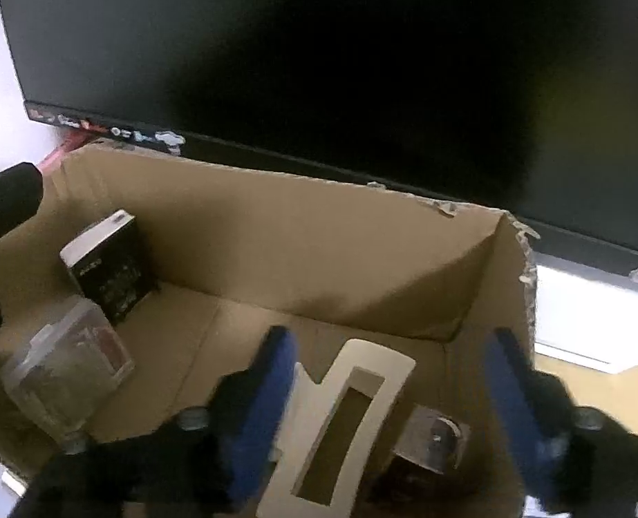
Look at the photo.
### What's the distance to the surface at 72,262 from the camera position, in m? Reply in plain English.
From the lens, the surface at 72,262 is about 0.197 m away.

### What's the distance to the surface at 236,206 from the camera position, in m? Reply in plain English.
From the lens, the surface at 236,206 is about 0.205 m away.

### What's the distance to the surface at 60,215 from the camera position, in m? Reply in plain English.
From the lens, the surface at 60,215 is about 0.207 m away.

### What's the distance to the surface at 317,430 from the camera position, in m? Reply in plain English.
From the lens, the surface at 317,430 is about 0.177 m away.

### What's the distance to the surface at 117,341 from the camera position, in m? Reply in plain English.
From the lens, the surface at 117,341 is about 0.212 m away.

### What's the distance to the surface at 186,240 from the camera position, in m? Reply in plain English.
From the lens, the surface at 186,240 is about 0.233 m away.

